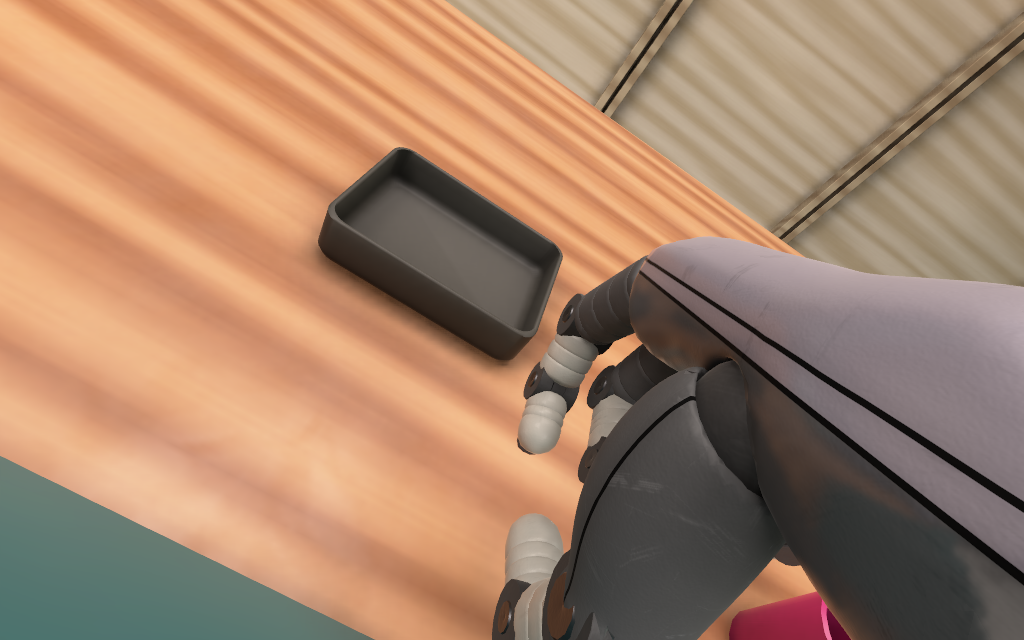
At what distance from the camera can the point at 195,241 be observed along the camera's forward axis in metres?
0.227

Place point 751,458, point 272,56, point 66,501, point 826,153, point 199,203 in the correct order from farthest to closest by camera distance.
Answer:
point 826,153
point 272,56
point 199,203
point 66,501
point 751,458

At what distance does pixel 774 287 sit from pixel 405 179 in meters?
0.274

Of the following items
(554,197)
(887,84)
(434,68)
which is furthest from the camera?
(887,84)

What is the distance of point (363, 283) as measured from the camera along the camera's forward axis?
0.854 ft

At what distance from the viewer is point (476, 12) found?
1.009 m

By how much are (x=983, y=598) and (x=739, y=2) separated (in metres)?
1.090

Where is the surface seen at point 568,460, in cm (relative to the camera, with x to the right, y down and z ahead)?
(2.9, 7.1, 25.6)

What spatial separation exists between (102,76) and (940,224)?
133.1 cm

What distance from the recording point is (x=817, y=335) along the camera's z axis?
0.200 feet

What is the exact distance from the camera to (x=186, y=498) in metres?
0.168

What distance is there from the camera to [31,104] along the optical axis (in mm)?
228

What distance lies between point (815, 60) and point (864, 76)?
91mm

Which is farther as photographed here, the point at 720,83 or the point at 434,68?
the point at 720,83

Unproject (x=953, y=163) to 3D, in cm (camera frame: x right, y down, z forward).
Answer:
(83.6, -29.6, 95.5)

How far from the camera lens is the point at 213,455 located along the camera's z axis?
7.08 inches

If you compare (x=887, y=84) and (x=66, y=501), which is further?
(x=887, y=84)

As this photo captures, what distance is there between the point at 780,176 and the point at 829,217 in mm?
145

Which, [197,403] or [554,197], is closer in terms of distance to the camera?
[197,403]

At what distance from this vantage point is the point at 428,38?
1.561 ft

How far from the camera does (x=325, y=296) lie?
244mm

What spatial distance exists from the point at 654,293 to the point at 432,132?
0.318 m

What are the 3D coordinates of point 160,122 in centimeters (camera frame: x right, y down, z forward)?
(-18.0, -10.1, 25.9)
